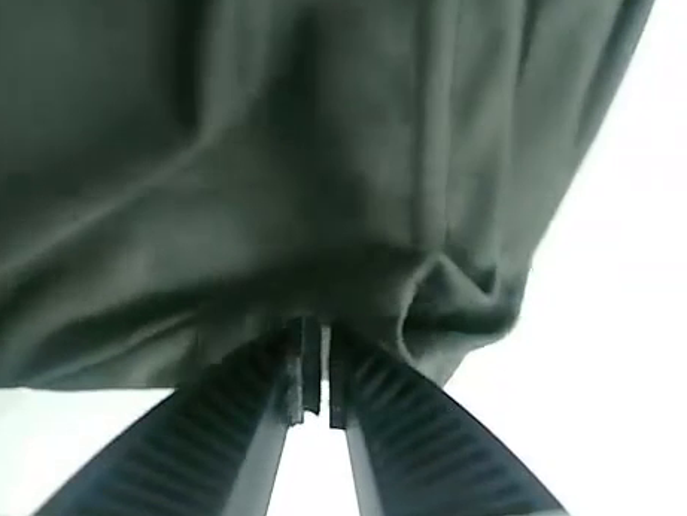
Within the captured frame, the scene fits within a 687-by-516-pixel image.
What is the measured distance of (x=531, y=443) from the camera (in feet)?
0.602

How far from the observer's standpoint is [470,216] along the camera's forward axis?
0.150m

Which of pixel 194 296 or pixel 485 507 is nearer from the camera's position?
pixel 485 507

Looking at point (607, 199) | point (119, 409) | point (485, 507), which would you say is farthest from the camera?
point (119, 409)

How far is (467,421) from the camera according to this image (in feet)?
0.337

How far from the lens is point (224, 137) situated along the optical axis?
142mm

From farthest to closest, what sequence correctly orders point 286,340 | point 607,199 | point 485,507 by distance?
point 607,199, point 286,340, point 485,507

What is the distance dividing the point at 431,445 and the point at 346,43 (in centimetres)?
7.9

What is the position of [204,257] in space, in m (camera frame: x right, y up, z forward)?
(-0.031, 0.000, 0.153)

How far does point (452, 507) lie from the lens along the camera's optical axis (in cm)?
8.6

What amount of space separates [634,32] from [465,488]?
3.99 inches

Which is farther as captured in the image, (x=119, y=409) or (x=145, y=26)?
(x=119, y=409)

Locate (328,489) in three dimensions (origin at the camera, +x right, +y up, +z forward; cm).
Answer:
(-0.4, -6.6, 19.2)

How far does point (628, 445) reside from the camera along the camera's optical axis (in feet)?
0.598

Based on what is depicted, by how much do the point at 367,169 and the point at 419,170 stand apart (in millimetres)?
11

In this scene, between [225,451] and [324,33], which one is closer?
[225,451]

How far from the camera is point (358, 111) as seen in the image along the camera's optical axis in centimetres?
13.8

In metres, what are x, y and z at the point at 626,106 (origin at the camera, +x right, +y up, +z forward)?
(0.062, 0.033, 0.146)

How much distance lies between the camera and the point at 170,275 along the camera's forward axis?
15.5 centimetres

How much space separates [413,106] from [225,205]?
46mm

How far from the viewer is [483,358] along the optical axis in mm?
173

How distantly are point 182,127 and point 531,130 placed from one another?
74 millimetres

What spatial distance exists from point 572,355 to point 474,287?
37 mm
